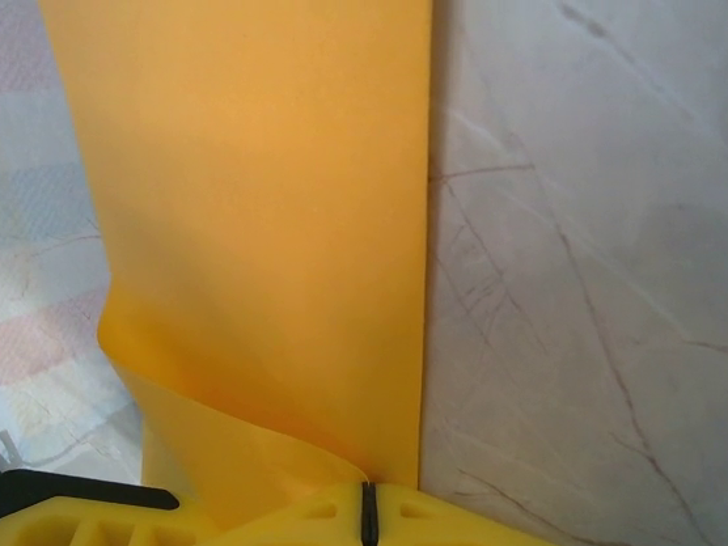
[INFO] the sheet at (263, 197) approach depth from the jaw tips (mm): 12
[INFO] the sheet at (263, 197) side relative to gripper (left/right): left
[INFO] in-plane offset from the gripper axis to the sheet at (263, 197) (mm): 17 left; 54 up
